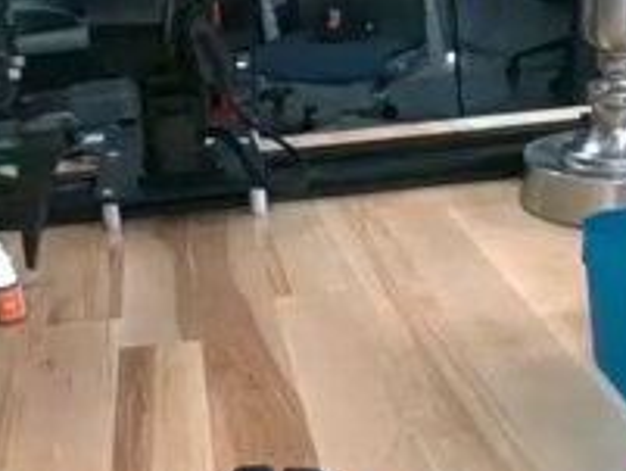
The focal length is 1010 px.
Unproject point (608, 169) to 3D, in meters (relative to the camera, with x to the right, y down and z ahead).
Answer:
(0.182, -0.039, 0.668)

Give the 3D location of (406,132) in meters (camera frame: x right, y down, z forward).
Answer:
(0.075, -0.085, 0.880)

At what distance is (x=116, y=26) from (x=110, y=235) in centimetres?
14.3

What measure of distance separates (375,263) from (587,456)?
0.778 ft

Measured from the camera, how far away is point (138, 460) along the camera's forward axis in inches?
16.91

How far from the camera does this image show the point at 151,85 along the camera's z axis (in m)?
0.734

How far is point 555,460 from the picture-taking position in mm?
420

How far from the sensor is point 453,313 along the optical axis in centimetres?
55.8

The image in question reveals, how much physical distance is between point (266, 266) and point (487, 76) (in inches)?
135.58

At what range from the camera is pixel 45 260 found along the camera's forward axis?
0.671 metres

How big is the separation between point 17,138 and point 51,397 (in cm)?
14.4

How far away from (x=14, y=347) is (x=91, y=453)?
13.5 cm

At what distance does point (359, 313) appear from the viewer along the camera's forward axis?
0.563m

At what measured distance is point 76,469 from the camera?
1.388 ft

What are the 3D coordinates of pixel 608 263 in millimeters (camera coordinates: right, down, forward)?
(128, 13, 463)

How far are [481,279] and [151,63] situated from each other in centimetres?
27.3

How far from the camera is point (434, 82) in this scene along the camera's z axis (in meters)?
3.884

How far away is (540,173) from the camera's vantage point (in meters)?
0.693
